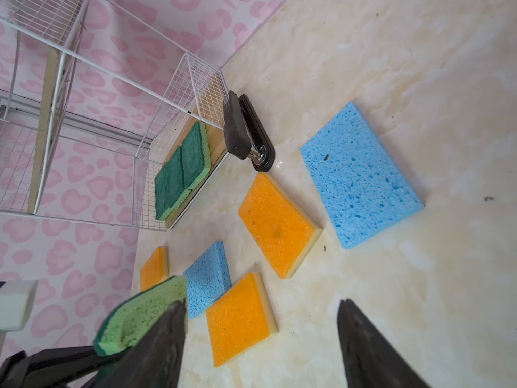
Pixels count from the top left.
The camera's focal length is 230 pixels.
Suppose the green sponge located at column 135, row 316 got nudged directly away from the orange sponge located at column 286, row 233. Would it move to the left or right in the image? Left.
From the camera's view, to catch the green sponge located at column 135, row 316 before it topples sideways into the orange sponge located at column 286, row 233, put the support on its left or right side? Right.
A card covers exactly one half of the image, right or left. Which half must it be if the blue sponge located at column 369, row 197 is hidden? Right.
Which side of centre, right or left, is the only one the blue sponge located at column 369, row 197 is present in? Right.
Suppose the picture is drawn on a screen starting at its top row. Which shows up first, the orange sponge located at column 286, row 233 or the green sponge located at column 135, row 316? The orange sponge.
